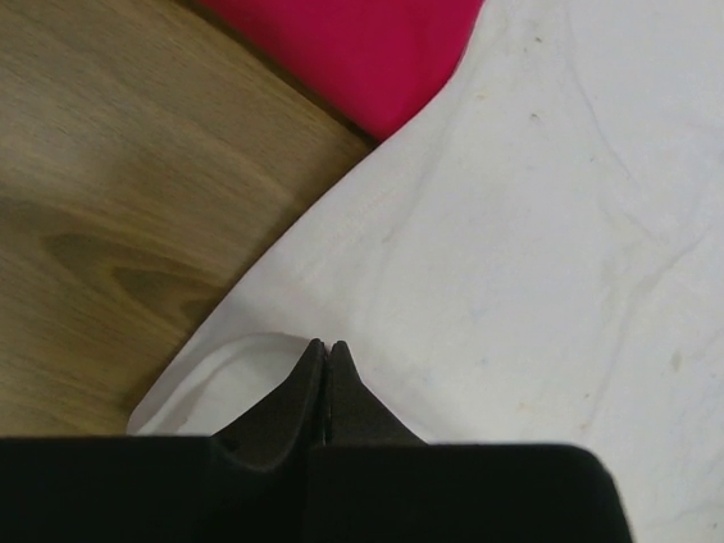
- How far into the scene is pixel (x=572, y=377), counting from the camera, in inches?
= 12
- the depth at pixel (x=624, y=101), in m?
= 0.28
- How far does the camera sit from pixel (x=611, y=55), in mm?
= 272
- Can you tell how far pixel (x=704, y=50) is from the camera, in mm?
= 306
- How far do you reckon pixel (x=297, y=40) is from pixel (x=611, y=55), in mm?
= 186
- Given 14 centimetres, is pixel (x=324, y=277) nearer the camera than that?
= No.
